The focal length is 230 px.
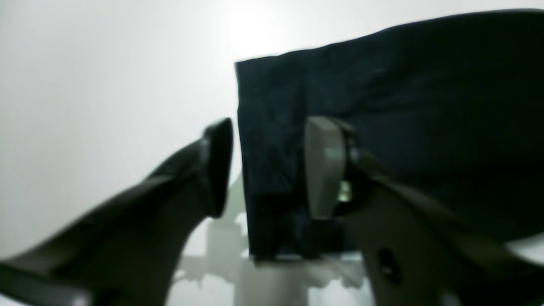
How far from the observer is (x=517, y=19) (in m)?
0.169

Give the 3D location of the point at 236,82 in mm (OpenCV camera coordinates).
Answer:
(-38, -69, 219)

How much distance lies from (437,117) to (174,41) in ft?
0.821

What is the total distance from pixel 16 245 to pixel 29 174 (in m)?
0.091

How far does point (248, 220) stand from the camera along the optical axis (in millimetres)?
205

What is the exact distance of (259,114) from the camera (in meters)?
0.198

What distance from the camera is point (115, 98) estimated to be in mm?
251

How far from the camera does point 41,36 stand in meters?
0.278

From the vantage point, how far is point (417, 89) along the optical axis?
0.177 metres

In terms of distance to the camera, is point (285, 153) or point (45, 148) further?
point (45, 148)

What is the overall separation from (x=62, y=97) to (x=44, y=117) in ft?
0.117

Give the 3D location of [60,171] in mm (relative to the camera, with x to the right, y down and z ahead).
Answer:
(-253, 18, 267)

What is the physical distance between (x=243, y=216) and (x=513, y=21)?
26.5 cm

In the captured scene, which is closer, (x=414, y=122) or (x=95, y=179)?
(x=414, y=122)

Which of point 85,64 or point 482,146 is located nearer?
point 482,146

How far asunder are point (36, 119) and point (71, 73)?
7.5 centimetres

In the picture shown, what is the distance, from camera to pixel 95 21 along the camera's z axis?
0.263 meters

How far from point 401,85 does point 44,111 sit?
0.390 m

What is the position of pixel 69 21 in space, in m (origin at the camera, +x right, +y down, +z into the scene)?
(-0.247, -0.161, 0.270)

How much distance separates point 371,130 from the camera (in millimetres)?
184

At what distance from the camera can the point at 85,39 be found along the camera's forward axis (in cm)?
26.4
